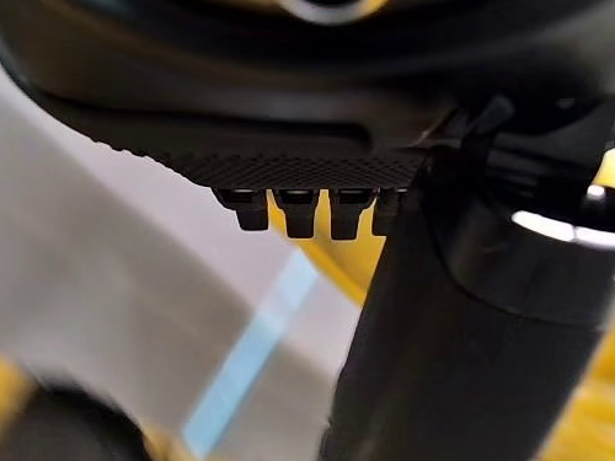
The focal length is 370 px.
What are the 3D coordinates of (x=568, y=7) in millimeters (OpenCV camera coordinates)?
(26, -22, 37)

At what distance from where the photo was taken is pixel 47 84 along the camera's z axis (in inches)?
2.18

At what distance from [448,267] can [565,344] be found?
1.8 cm

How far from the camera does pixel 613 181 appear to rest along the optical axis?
0.15 metres

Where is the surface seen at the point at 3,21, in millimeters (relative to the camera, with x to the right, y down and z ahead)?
(-37, -25, 49)

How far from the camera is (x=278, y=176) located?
0.08 m

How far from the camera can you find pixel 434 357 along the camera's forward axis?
51 mm

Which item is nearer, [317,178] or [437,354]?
[437,354]

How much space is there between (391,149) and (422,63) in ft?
0.05

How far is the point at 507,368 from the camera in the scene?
1.91 inches

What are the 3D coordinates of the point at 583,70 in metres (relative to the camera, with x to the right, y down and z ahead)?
(0.031, -0.018, 0.041)

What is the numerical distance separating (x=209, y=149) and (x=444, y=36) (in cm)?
3.8

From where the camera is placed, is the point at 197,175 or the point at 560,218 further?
the point at 197,175

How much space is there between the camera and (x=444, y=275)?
4.9 cm

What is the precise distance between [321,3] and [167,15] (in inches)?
0.66

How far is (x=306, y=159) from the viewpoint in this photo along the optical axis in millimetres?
68

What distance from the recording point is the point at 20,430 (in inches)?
5.34

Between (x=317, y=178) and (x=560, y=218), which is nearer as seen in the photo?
(x=560, y=218)

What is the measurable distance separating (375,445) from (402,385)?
0.048 ft

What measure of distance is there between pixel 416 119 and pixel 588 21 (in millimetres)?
19

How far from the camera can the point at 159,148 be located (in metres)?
0.06
